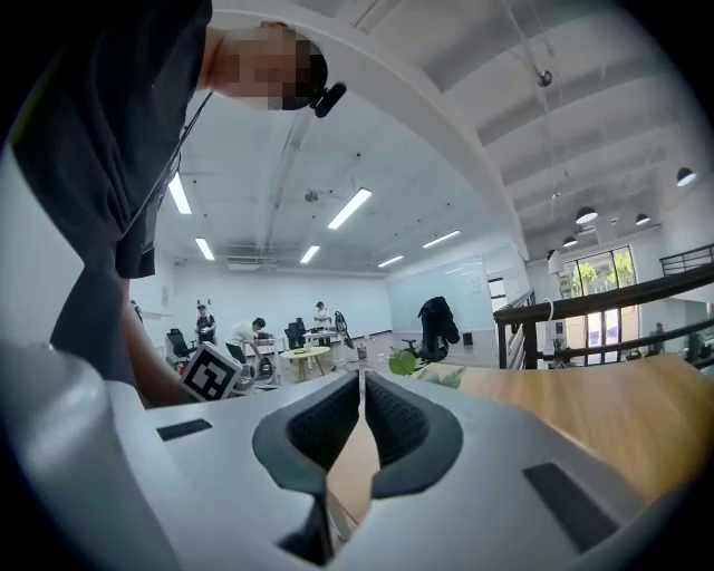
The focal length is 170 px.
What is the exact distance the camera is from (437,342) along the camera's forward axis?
1985 millimetres

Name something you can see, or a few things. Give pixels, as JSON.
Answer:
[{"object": "plant", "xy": [406, 360]}]
